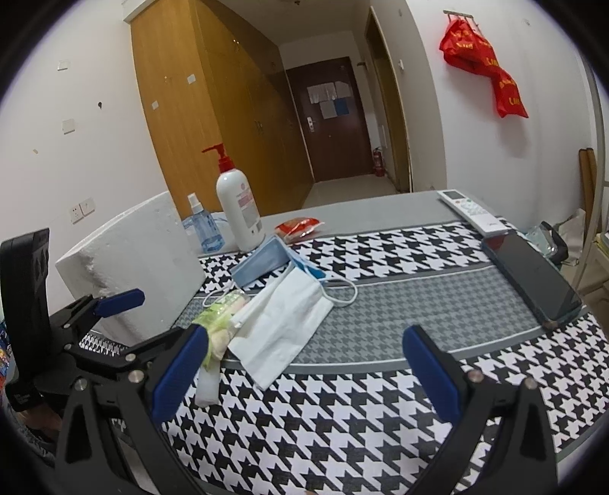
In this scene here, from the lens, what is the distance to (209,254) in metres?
0.451

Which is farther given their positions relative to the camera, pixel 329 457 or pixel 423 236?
pixel 423 236

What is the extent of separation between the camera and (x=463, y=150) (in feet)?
3.075

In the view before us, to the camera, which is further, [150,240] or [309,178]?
[309,178]

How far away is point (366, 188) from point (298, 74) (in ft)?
7.087

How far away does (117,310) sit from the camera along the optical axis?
168 mm

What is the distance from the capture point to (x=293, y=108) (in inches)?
121.27

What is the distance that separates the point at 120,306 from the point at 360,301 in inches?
9.81

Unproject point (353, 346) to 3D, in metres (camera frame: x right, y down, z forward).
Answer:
(0.042, 0.078, 0.194)

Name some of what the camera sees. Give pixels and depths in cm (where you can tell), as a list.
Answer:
- dark smartphone (529, 274)
- small clear blue spray bottle (202, 225)
- white remote control (472, 211): 29.7 cm

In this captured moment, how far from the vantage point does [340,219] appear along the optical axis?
1.413 ft

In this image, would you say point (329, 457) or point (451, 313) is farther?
point (451, 313)

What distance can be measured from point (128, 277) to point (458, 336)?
0.351m

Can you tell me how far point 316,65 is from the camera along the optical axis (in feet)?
8.809

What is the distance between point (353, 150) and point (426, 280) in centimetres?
365.1

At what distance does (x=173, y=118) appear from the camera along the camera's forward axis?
117.8cm

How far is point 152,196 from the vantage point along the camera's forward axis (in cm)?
133.5

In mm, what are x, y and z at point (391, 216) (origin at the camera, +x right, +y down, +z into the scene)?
(154, -76, 391)
